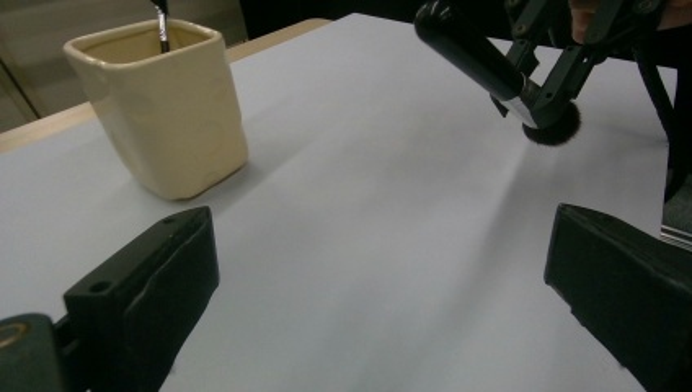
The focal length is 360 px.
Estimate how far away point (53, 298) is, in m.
0.213
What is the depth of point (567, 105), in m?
0.194
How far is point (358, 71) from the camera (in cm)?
46.1
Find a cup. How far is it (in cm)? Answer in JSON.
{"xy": [162, 97], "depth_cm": 21.8}
